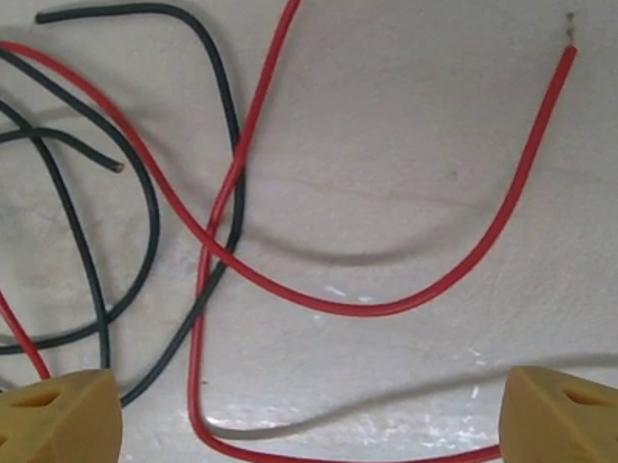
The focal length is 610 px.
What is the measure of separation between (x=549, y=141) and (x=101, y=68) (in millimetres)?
136

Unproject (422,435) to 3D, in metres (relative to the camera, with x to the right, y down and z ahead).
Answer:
(0.033, 0.059, 0.183)

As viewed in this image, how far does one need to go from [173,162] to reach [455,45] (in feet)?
0.299

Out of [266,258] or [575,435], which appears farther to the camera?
[266,258]

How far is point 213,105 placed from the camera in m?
0.182

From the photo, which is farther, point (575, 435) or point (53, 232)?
point (53, 232)

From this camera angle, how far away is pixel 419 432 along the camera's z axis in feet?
0.601

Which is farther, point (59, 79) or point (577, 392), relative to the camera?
point (59, 79)

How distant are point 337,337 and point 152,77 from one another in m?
0.098

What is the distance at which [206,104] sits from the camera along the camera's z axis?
18.3 centimetres

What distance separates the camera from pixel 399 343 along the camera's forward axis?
0.180 metres

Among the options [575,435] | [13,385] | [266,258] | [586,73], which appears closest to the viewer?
[575,435]

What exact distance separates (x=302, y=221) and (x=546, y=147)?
71 mm

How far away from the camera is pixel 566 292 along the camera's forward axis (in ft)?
0.542

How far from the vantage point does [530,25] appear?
0.510 feet

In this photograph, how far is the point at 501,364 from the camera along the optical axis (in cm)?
17.3

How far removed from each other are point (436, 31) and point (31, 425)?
0.443ft

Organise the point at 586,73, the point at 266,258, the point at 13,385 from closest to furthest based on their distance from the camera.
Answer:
the point at 586,73 → the point at 266,258 → the point at 13,385

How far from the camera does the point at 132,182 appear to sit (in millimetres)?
194

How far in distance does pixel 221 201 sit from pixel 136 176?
3.1 cm

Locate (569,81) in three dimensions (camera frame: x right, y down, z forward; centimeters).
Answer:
(6.8, -3.9, 15.6)

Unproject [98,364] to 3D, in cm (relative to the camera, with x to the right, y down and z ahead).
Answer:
(-7.1, 4.5, 20.9)

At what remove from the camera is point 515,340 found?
171 mm
